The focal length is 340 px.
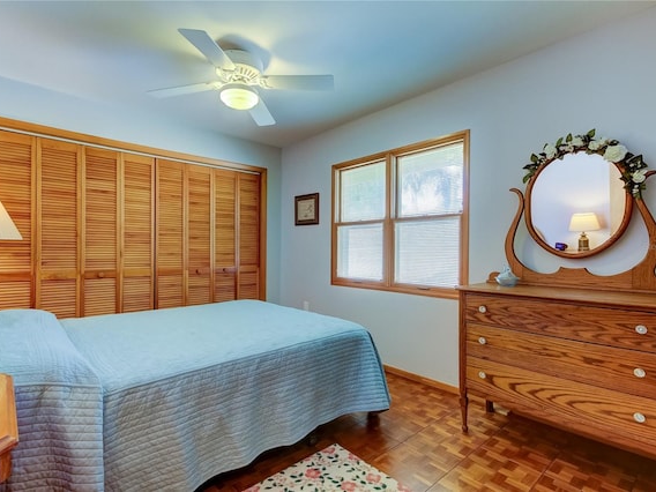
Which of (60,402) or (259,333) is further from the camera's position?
(259,333)

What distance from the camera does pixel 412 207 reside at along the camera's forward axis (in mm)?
3140

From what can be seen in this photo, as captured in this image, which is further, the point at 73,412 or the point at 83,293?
the point at 83,293

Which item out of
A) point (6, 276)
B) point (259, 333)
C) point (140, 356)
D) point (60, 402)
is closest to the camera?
point (60, 402)

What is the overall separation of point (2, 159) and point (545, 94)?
4039 mm

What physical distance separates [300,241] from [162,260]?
1574mm

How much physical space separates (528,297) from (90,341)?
2.39m

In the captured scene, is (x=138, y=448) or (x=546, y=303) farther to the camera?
(x=546, y=303)

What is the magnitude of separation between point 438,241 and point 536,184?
2.80 ft

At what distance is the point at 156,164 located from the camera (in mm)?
3413

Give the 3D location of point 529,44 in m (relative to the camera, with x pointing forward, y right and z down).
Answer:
(2.26, 1.30, -1.31)

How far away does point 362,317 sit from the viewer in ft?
11.5

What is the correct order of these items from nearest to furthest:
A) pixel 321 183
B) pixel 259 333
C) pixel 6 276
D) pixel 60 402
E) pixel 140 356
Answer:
pixel 60 402
pixel 140 356
pixel 259 333
pixel 6 276
pixel 321 183

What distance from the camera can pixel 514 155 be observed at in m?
2.47

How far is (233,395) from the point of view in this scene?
158 centimetres

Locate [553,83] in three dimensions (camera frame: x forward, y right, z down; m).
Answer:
(2.28, 1.47, -1.06)

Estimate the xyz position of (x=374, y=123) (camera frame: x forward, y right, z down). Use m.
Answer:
(3.35, 0.45, -1.20)

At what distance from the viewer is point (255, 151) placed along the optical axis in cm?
418

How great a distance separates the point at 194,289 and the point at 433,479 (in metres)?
2.88

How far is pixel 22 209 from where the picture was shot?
8.79ft

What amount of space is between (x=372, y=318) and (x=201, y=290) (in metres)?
1.89

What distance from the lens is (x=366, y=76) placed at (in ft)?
8.48

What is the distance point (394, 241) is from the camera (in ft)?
10.7
